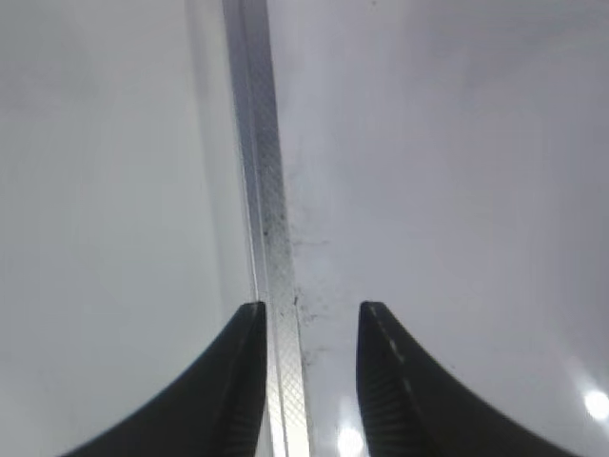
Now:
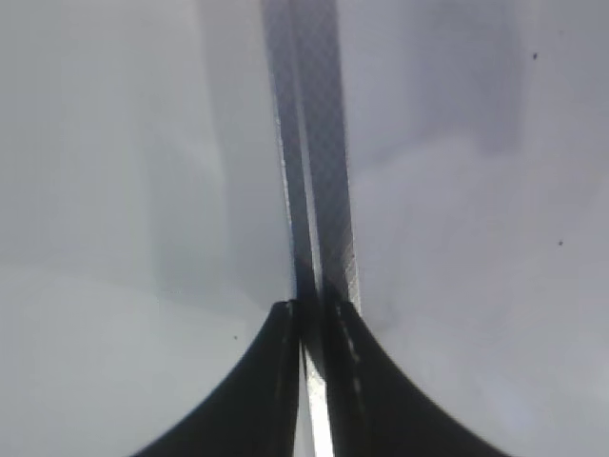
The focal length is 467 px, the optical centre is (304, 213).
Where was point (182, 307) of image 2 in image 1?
[166, 174]
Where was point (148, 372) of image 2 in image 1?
[142, 220]
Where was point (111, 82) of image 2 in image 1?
[124, 13]
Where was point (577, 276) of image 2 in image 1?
[430, 158]
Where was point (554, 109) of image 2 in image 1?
[412, 44]
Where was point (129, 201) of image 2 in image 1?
[133, 96]
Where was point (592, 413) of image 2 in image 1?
[445, 256]
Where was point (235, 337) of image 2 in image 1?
[203, 197]
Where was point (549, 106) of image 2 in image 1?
[408, 41]
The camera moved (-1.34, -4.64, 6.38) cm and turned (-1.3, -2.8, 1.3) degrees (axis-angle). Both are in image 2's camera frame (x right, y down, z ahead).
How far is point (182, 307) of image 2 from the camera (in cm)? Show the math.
Match in image 1: (166, 174)
Lens distortion: small
With the camera's turn undone = (166, 174) rotated by (1.3, 2.8, -1.3) degrees = (189, 167)
Shift in y = 167 − 307 = -140 px
Pixels from centre = 167 − 213 = -46 px
Depth = (focal length × move down − pixels from centre × move ahead) / shift = (467 × (-4.64) − (-46) × 6.38) / (-140) = (-2166.88 − (-293.48)) / (-140) = -1873.4 / (-140) = 13.4 cm
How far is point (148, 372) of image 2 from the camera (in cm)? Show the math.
Match in image 1: (142, 220)
Lens distortion: small
With the camera's turn undone = (142, 220) rotated by (1.3, 2.8, -1.3) degrees = (167, 213)
Shift in y = 213 − 372 = -159 px
Pixels from centre = 213 − 213 = 0 px
Depth = (focal length × move down − pixels from centre × move ahead) / shift = (467 × (-4.64) − 0 × 6.38) / (-159) = (-2166.88 − 0) / (-159) = -2166.88 / (-159) = 13.6 cm
